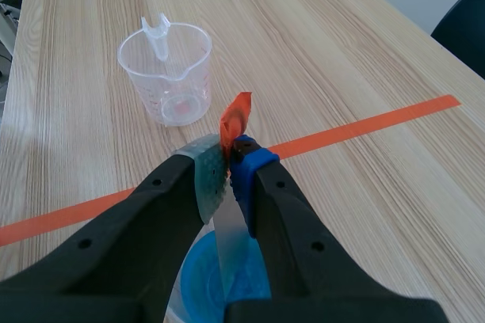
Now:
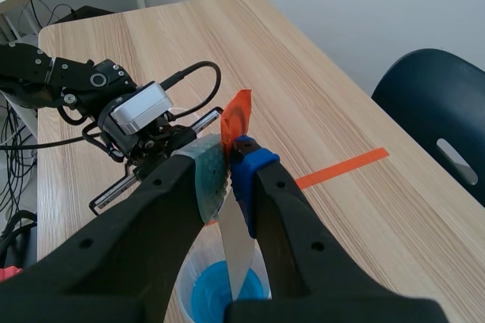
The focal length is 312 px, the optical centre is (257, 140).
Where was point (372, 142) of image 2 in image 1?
[437, 87]
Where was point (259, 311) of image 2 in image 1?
on the gripper
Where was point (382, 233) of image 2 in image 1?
[456, 204]
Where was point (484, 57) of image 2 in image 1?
out of view
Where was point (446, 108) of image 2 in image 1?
out of view
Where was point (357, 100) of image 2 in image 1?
[413, 39]
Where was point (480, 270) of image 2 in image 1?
out of view
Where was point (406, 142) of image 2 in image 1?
[483, 89]
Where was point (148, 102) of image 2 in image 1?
out of view
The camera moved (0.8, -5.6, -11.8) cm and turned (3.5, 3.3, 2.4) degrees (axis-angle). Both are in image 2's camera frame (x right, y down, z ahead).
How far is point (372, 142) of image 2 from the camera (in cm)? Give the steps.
Same point in image 1: (437, 87)
Lens distortion: small
Corrected for the turn = (437, 87) rotated by (-3.5, -3.3, -2.4) degrees = (410, 101)
Disparity in y = 101 - 142 = -41 px
Pixels from centre = 101 - 140 = -39 px
Depth = (focal length * move down - pixels from centre * move ahead) / disparity = (312 * (-5.6) - (-39) * (-11.8)) / (-41) = (-1747.2 - 460.2) / (-41) = -2207.4 / (-41) = 53.8 cm
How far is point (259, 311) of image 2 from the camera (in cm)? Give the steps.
Same point in image 1: it moves with the camera, so can't triangulate
Estimated depth: about 4.5 cm
